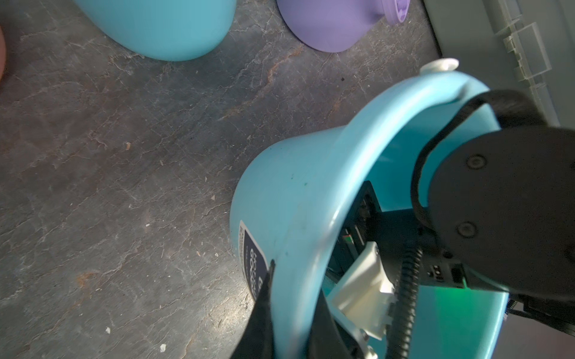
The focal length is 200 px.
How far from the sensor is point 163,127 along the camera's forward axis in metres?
0.250

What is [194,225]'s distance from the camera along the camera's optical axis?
0.822ft

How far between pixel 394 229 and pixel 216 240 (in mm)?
205

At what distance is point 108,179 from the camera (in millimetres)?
228

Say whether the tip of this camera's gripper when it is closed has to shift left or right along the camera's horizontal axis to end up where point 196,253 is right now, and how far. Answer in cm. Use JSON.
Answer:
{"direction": "left", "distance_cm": 11.6}

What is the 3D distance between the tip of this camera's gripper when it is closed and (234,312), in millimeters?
208

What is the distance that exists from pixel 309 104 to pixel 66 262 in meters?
0.343

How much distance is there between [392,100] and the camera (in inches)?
2.83

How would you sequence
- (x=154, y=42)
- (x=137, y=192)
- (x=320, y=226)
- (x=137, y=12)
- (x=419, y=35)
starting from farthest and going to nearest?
(x=419, y=35) > (x=137, y=192) > (x=154, y=42) > (x=137, y=12) > (x=320, y=226)

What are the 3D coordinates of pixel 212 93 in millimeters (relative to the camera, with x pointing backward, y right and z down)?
(-272, -106, -102)

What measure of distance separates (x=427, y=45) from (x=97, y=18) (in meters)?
0.518

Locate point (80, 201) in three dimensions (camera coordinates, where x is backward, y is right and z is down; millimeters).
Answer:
(-219, -229, 28)

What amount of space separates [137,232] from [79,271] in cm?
6.1

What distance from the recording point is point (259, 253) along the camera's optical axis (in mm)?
112

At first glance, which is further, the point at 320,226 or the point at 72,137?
the point at 72,137

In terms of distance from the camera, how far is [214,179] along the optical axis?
0.262m

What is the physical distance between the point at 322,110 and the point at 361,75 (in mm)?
103

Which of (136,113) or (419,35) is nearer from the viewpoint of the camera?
(136,113)

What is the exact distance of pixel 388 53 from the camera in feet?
1.220

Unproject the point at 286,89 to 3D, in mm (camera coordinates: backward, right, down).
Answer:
(-305, -5, -121)

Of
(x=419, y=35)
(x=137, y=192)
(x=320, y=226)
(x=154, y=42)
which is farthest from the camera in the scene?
(x=419, y=35)

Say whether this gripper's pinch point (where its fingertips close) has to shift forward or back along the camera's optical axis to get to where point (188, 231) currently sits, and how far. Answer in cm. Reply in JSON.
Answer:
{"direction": "forward", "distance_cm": 15.3}

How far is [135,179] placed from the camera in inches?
9.29

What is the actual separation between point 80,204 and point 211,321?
0.635 feet

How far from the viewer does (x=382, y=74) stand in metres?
0.364

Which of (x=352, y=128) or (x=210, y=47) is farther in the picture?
(x=210, y=47)

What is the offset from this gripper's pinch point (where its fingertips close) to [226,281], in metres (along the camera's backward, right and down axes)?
(-0.160, -0.081, 0.077)
